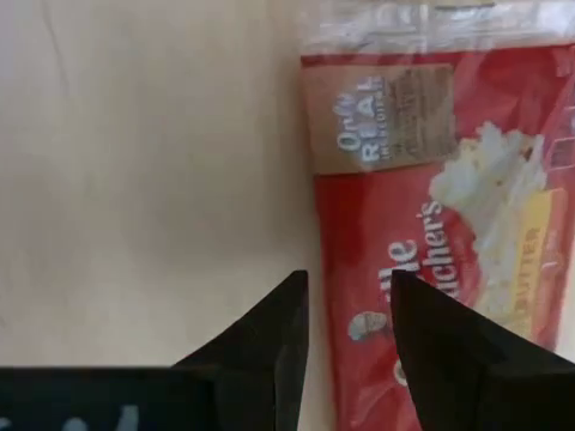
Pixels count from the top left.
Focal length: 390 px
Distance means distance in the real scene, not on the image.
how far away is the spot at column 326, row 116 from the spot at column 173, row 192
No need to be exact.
About 2 in
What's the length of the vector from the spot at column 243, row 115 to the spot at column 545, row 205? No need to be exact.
About 4 in
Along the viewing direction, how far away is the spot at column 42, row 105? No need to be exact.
About 4 in
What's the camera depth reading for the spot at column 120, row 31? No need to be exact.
About 4 in
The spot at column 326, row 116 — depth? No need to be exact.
About 4 in
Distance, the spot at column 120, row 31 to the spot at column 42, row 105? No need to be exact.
About 1 in
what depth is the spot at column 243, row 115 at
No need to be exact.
About 4 in
